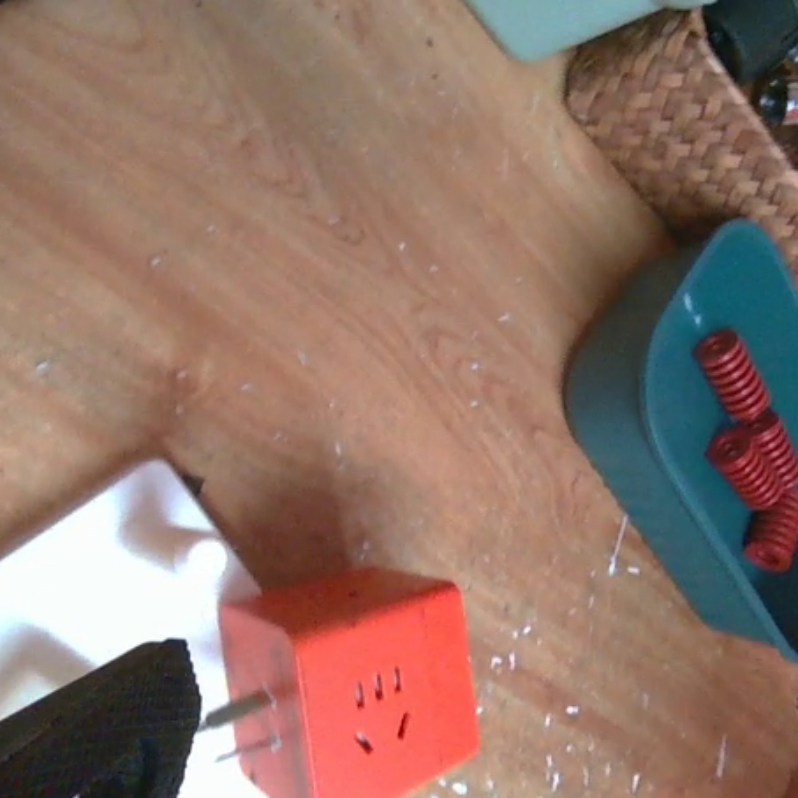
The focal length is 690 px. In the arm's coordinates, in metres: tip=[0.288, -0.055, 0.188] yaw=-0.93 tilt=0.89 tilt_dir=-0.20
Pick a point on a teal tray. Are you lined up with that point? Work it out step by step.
Teal tray: pixel (643, 409)
Spot straight below the gripper: (158, 577)
Gap right in the picture ≈ 0.184 m
Gap up in the picture ≈ 0.063 m
Picture right, in the arm's axes = (cos(yaw), sin(yaw)) = (cos(-0.93), sin(-0.93)) = (0.598, -0.802)
Picture up, in the arm's axes = (-sin(yaw), cos(yaw)) = (0.802, 0.598)
Move = gap right × picture right + gap up × picture up = 0.184 × (0.598, -0.802) + 0.063 × (0.802, 0.598) = (0.161, -0.110) m
Goal = tip + move = (0.288, -0.055) + (0.161, -0.110) = (0.449, -0.165) m
Length of the move = √(0.161² + (-0.110)²) = 0.195 m
Lined up (within 0.02 m)? 0.195 ≥ 0.02, so no
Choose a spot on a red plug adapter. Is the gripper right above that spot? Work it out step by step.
Red plug adapter: pixel (358, 656)
Spot straight below the gripper: (158, 577)
Gap right in the picture ≈ 0.038 m
Gap up in the picture ≈ -0.019 m
Picture right, in the arm's axes = (cos(yaw), sin(yaw)) = (cos(-0.93), sin(-0.93)) = (0.598, -0.802)
Picture up, in the arm's axes = (-sin(yaw), cos(yaw)) = (0.802, 0.598)
Move = gap right × picture right + gap up × picture up = 0.038 × (0.598, -0.802) + (-0.019) × (0.802, 0.598) = (0.007, -0.042) m
Goal = tip + move = (0.288, -0.055) + (0.007, -0.042) = (0.295, -0.097) m
Length of the move = √(0.007² + (-0.042)²) = 0.043 m
Lined up (within 0.02 m)? 0.043 ≥ 0.02, so no
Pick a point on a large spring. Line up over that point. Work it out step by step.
Large spring: pixel (721, 353)
Spot straight below the gripper: (158, 577)
Gap right in the picture ≈ 0.314 m
Gap up in the picture ≈ 0.112 m
Picture right, in the arm's axes = (cos(yaw), sin(yaw)) = (cos(-0.93), sin(-0.93)) = (0.598, -0.802)
Picture up, in the arm's axes = (-sin(yaw), cos(yaw)) = (0.802, 0.598)
Move = gap right × picture right + gap up × picture up = 0.314 × (0.598, -0.802) + 0.112 × (0.802, 0.598) = (0.278, -0.185) m
Goal = tip + move = (0.288, -0.055) + (0.278, -0.185) = (0.566, -0.240) m
Length of the move = √(0.278² + (-0.185)²) = 0.334 m
Lined up before moving (within 0.02 m)? 0.334 ≥ 0.02, so no
